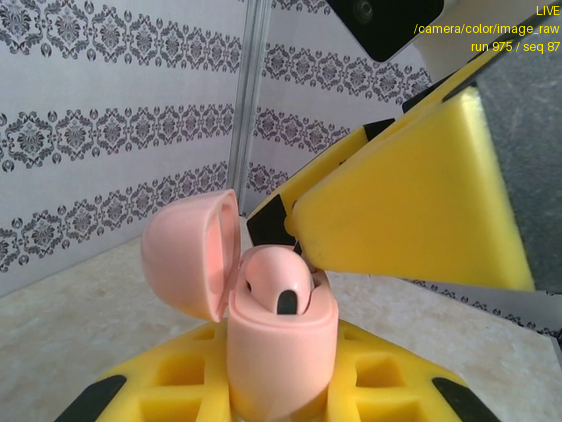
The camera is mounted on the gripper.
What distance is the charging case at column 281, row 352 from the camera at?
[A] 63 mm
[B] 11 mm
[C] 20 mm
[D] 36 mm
[A]
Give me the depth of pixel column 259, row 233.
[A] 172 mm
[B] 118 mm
[B]
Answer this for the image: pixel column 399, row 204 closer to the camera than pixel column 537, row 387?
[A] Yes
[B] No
[A]
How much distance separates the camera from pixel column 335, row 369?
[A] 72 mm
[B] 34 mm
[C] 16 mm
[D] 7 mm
[A]
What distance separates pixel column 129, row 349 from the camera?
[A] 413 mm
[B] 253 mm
[A]
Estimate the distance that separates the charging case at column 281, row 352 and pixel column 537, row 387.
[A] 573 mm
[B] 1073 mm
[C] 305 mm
[A]
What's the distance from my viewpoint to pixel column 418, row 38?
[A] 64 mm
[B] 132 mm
[B]
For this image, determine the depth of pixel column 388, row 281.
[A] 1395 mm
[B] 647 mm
[B]
